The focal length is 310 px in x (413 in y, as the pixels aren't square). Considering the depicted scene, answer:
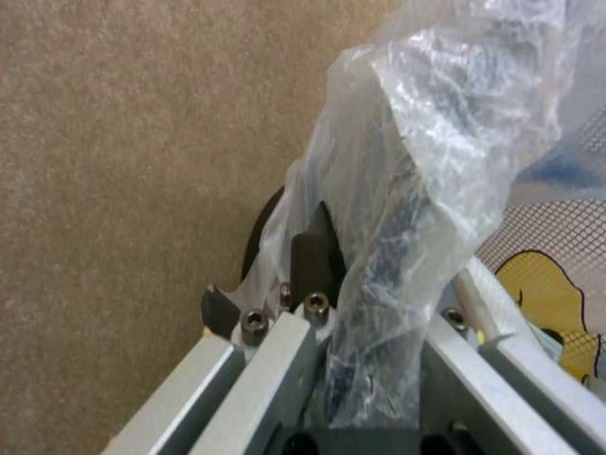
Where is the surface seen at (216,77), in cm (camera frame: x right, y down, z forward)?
(-10.9, -14.7, 40.4)

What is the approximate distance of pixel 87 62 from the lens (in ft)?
1.132

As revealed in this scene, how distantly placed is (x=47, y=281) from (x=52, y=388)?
76mm

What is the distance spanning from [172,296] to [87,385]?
9.8 cm

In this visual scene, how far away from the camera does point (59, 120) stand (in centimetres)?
32.5

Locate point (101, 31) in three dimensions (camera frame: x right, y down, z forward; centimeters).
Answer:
(-23.2, -17.1, 35.7)

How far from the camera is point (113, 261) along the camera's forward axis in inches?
12.77

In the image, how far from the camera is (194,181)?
1.217 ft

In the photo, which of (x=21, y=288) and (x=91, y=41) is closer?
(x=21, y=288)

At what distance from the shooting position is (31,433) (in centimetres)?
27.8

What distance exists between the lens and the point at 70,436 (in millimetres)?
288

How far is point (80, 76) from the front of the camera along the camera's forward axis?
340mm

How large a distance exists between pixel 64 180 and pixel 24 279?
0.080m

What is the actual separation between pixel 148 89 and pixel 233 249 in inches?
6.85

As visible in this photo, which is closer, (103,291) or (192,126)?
(103,291)

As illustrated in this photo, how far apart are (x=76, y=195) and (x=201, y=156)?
0.435 ft

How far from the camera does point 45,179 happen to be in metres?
0.312

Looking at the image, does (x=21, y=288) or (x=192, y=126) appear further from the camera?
(x=192, y=126)

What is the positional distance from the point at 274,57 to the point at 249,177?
144 millimetres

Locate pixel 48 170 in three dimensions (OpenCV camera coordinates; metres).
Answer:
(-0.257, -0.043, 0.314)

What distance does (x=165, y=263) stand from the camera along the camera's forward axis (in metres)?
0.344
